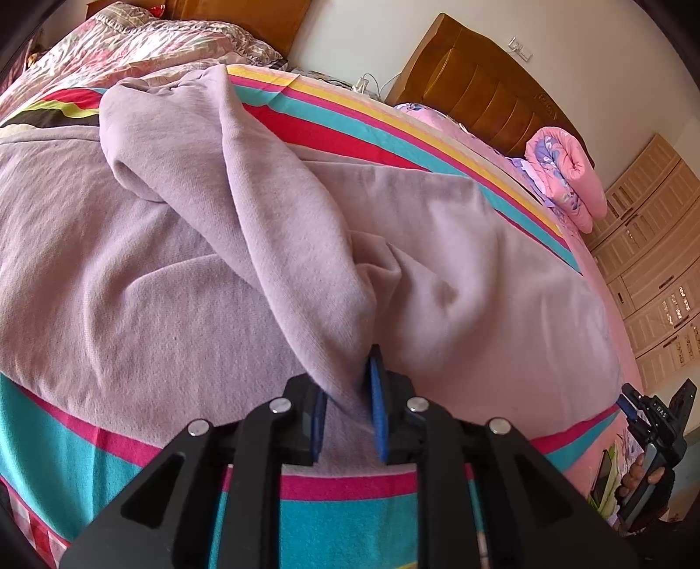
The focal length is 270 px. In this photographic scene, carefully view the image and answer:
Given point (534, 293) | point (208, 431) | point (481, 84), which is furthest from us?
point (481, 84)

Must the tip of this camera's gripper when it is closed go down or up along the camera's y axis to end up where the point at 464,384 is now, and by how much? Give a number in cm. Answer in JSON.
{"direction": "down", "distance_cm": 2.6}

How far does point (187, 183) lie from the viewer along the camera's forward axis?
0.344 ft

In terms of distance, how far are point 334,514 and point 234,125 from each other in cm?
21.3

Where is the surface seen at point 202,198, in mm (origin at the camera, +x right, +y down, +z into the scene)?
(-68, -42, 107)

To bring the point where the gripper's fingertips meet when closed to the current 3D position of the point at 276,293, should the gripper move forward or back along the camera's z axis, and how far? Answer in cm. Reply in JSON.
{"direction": "back", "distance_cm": 3.0}

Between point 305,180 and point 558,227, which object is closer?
point 305,180

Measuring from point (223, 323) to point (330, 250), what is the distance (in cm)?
6.1

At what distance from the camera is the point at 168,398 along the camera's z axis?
0.09 meters

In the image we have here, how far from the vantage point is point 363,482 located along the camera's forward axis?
0.350ft

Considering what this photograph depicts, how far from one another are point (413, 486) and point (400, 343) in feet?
0.27

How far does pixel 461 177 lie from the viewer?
272 millimetres

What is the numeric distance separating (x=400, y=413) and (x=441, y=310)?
0.328 feet

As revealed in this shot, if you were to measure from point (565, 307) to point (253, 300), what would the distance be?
379 mm

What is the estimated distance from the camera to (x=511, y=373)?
0.597ft

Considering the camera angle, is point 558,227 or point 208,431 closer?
point 208,431

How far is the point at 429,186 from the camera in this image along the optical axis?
9.54 inches

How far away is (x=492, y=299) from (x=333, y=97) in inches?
13.99

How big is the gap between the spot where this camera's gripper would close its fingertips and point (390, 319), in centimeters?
3.2

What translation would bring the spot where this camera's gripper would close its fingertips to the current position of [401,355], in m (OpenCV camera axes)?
(0.028, 0.001, 0.009)

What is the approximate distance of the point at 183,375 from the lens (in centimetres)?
9.7

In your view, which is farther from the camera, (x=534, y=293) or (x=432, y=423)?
(x=534, y=293)

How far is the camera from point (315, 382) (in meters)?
0.10

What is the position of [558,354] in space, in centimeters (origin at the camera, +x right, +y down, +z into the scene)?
(23.8, 7.6, 23.4)

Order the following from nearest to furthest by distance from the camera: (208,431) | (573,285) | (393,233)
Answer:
(208,431), (393,233), (573,285)

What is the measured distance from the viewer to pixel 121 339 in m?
0.09

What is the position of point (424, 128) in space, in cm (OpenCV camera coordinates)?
(13.7, -29.3, 41.8)
